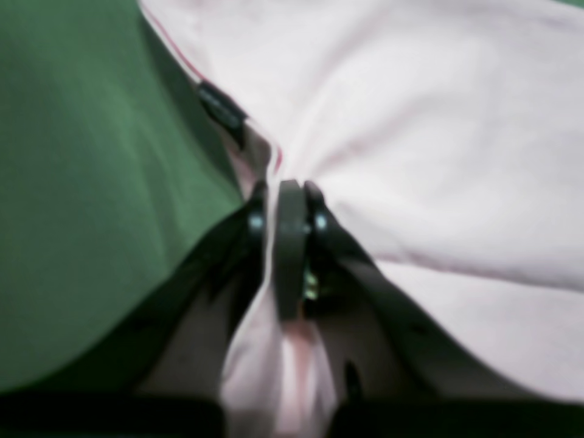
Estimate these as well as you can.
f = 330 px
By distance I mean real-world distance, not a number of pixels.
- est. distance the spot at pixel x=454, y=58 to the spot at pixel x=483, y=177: 5.2 cm
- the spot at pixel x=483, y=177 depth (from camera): 13.8 cm
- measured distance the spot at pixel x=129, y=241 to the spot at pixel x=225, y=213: 4.1 cm
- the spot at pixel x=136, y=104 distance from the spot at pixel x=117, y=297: 8.1 cm
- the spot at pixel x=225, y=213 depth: 13.3 cm
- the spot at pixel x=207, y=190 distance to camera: 13.5 cm
